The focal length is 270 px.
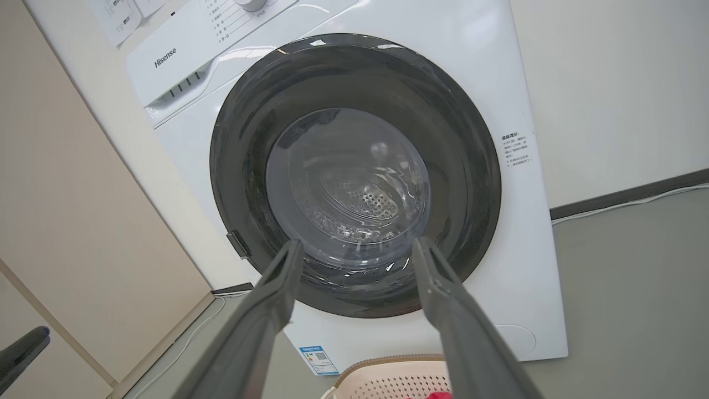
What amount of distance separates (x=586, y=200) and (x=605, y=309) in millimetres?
536

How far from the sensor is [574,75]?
827 millimetres

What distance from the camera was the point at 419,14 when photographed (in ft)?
1.239

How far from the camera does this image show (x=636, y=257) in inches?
26.85

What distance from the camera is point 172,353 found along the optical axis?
4.234 feet

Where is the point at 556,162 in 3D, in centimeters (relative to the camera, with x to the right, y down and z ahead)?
(70.6, -21.1, 94.7)

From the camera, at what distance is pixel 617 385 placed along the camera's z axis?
46.9 centimetres

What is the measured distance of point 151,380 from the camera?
1.163 metres

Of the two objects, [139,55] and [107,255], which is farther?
[107,255]

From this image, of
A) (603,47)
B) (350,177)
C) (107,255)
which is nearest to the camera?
(350,177)

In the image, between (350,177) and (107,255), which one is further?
(107,255)

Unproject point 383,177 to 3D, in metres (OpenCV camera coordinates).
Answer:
(0.054, -0.088, 0.530)

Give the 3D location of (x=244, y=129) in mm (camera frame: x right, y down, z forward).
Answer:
(-206, -172, 502)

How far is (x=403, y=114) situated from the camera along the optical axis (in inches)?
16.83

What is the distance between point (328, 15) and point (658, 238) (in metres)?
0.974

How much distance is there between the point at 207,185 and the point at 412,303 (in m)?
0.501

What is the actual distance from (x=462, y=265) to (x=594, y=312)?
398 mm

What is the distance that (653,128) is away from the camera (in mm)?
822

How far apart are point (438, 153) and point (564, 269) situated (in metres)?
0.601

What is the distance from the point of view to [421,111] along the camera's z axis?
16.27 inches

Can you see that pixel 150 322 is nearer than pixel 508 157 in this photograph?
No

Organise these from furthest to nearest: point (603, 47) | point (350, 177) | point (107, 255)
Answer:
point (107, 255) > point (603, 47) > point (350, 177)

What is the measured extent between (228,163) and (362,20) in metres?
0.348
